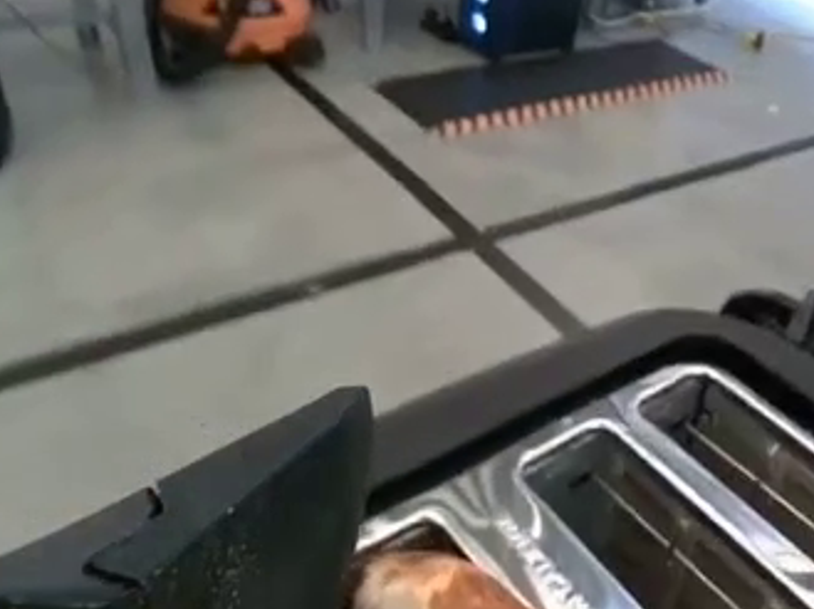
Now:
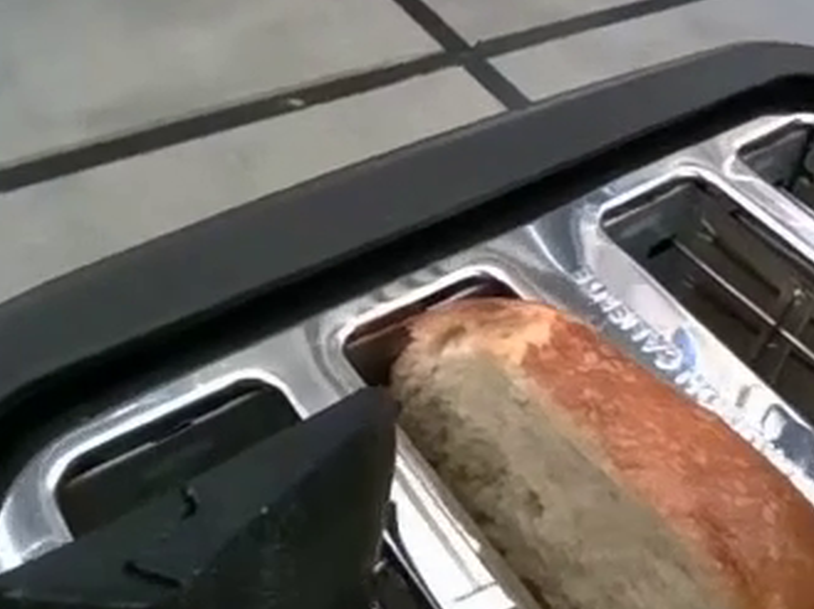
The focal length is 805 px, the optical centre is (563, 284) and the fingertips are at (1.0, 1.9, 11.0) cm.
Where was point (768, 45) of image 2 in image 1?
[666, 312]
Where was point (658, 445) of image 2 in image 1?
out of view
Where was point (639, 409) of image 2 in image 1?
out of view
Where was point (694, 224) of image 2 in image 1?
[608, 461]
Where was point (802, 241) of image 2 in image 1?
[685, 482]
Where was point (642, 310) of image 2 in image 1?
[546, 546]
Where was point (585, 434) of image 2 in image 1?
out of view
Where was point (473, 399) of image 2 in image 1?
out of view
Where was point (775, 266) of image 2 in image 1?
[668, 500]
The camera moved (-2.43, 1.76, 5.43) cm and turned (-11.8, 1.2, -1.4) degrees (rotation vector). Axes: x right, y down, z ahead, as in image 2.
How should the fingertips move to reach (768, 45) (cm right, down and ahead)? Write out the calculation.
In image 1: (666, 312)
Lens distortion: small
With the camera's turn undone = (666, 312) rotated by (11.8, -1.2, 1.4) degrees = (651, 147)
Parallax in x = 651 − 768 = -117 px
Pixels from centre = 651 − 563 = 88 px
Depth = (focal length × move right − pixels from centre × move ahead) / parallax = (805 × (-2.43) − 88 × 5.43) / (-117) = (-1956.15 − 477.84) / (-117) = -2433.99 / (-117) = 20.8 cm
Right of the camera = (x − centre x) × depth / focal length = (768 − 563) × 20.8 / 805 = 5.3 cm
Down from the camera = (y − centre y) × depth / focal length = (45 − 284) × 20.8 / 805 = -6.2 cm
From the fingertips = (right, down, depth) − fingertips = (5.3, -6.2, 20.8) − (1.0, 1.9, 11.0) = (4.3, -8.1, 9.8) cm
Would the fingertips close on that exact spot? no
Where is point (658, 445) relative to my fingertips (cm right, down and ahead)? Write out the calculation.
In image 1: out of view, so can't triangulate
Estimated depth ≈ 10.0 cm
Right of the camera = (x − centre x) × depth / focal length = (658 − 563) × 10.0 / 805 = 1.2 cm
Down from the camera = (y − centre y) × depth / focal length = (445 − 284) × 10.0 / 805 = 2.0 cm
From the fingertips = (right, down, depth) − fingertips = (1.2, 2.0, 10.0) − (1.0, 1.9, 11.0) = (0.2, 0.1, -1.0) cm
Would the fingertips close on that exact spot? yes
